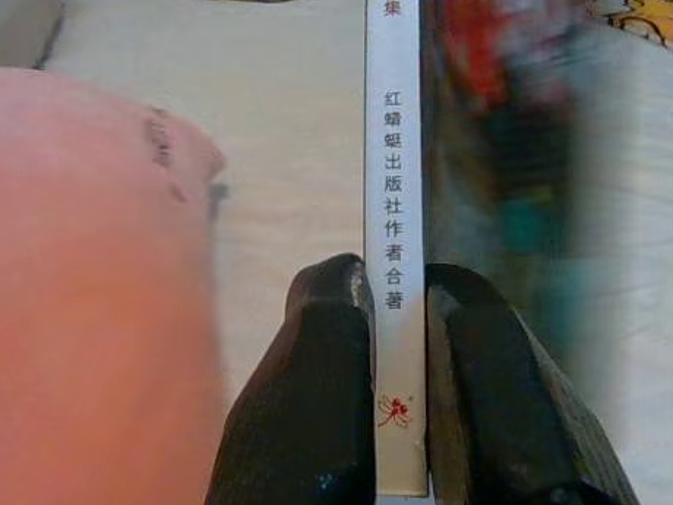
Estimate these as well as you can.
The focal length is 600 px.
| camera-to-surface at 89,195 distance | 25.1 cm |
| camera-to-surface at 651,252 distance | 40.3 cm |
| foreground pick, the surface at 163,164 vs the surface at 401,95 | the surface at 401,95 |
| the surface at 296,218 camera distance | 43.9 cm |
